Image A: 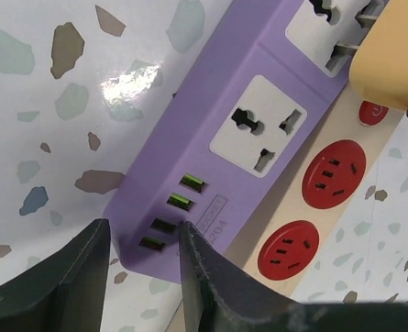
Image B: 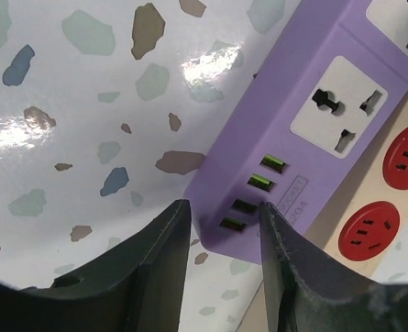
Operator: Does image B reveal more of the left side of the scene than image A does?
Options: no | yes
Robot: yes
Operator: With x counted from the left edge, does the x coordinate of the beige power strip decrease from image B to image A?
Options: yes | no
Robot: yes
